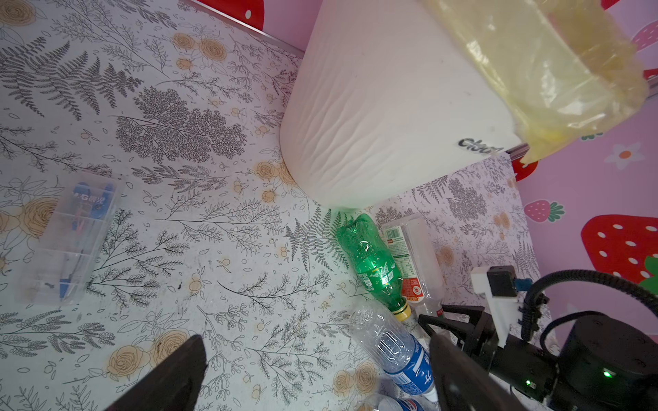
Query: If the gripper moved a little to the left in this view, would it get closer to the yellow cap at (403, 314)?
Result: No
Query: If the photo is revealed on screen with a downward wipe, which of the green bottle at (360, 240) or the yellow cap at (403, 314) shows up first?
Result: The green bottle
